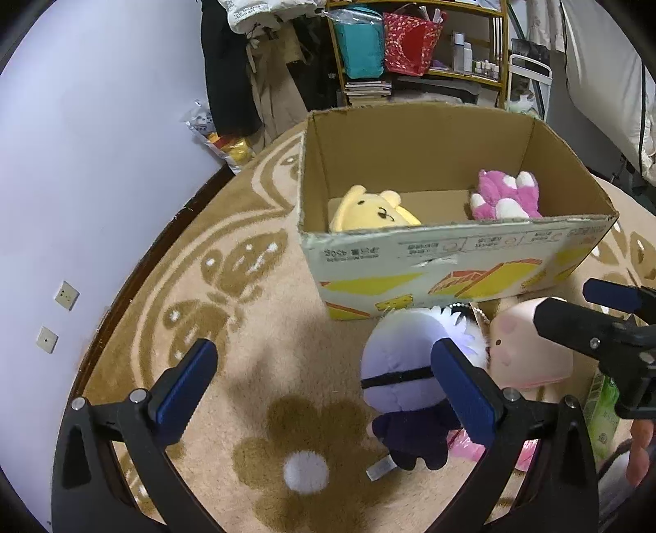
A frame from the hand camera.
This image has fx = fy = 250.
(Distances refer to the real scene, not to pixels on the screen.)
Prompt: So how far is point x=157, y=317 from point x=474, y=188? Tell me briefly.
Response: Around 40.7 centimetres, point to point.

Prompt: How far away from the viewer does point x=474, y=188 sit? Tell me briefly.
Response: Maybe 25.4 centimetres.

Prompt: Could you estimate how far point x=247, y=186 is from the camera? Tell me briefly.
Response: About 37.1 centimetres from the camera.

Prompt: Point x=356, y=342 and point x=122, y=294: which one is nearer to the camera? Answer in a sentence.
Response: I'd say point x=356, y=342.

